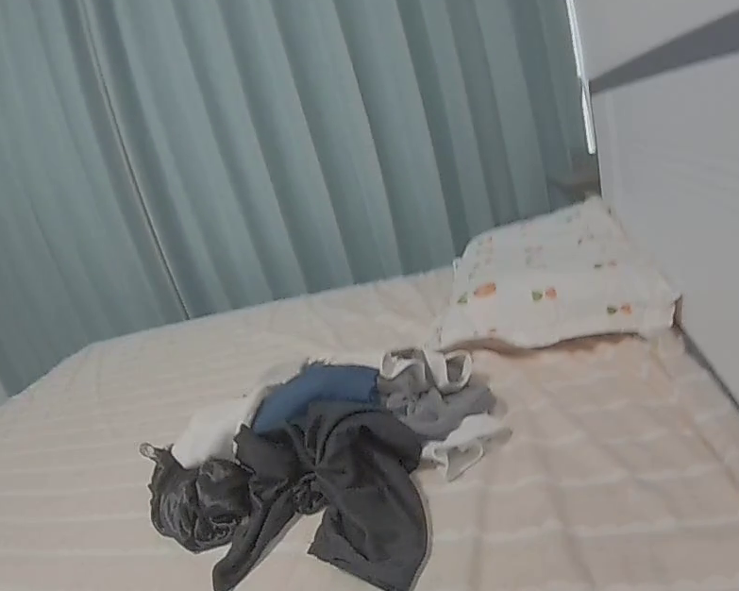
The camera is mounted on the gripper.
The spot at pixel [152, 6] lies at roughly 175 centimetres from the camera.
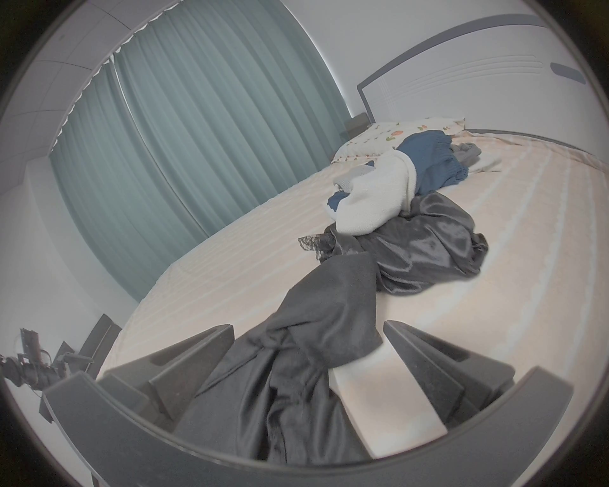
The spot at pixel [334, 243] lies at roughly 23 centimetres from the camera.
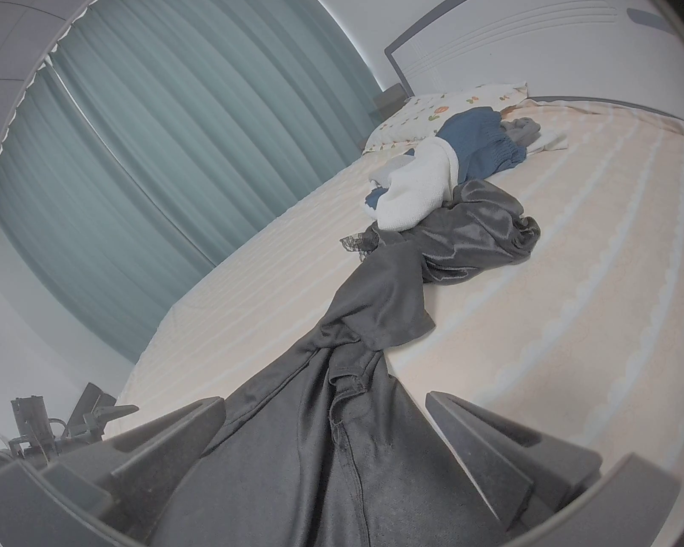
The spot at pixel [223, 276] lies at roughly 90 centimetres from the camera.
